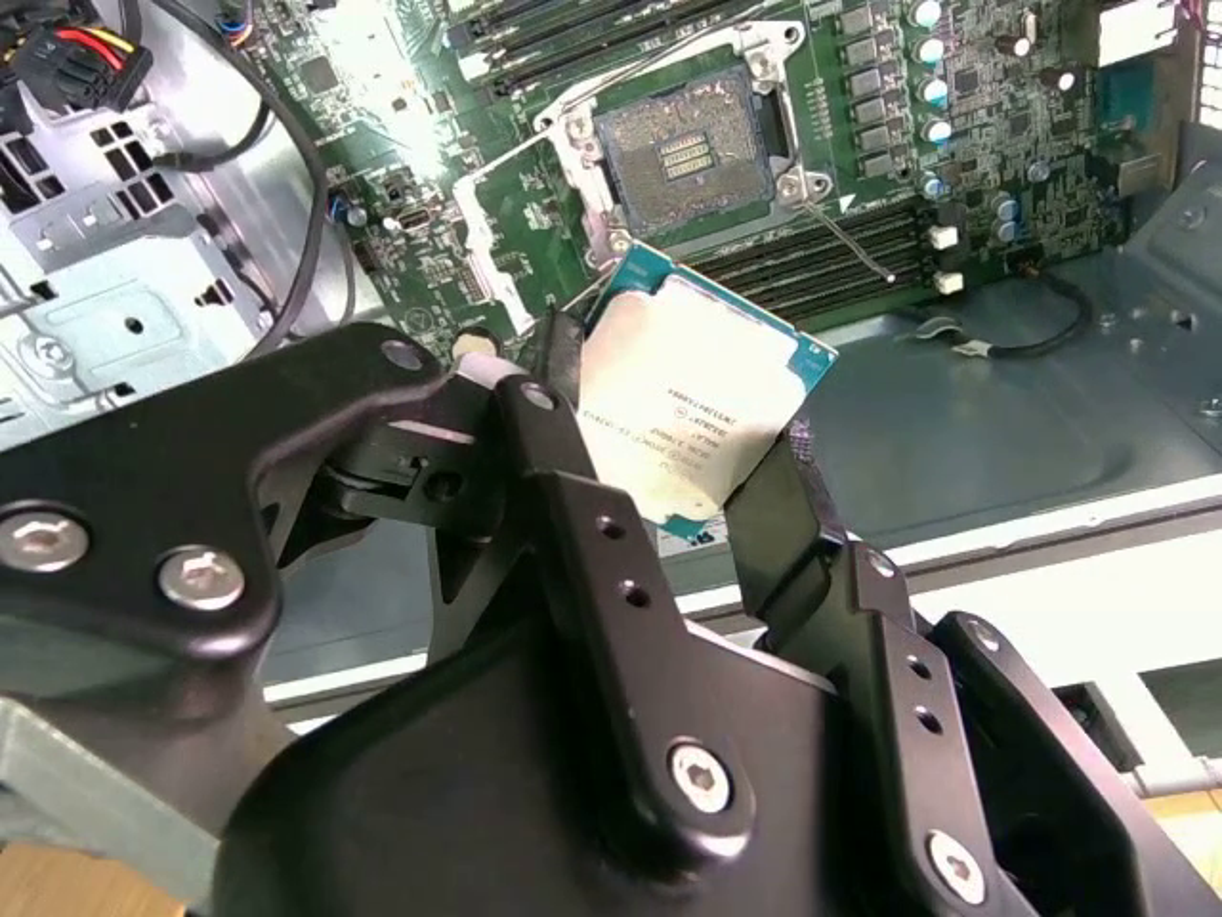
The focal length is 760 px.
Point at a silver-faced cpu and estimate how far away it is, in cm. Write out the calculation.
Position in the image: (695, 411)
Opposite edges: (583, 343), (766, 450)
Size in the image = √((766 − 583)² + (450 − 343)²) = 212 px
Actual size ≈ 4.2 cm
Distance from the camera = focal length × actual size ÷ size in the image = 760 × 4.2 ÷ 212 = 15.1 cm
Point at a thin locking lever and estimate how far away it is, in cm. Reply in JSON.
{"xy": [863, 253], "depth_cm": 31.1}
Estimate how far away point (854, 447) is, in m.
0.268
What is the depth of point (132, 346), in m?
0.255
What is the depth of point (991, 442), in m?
0.247
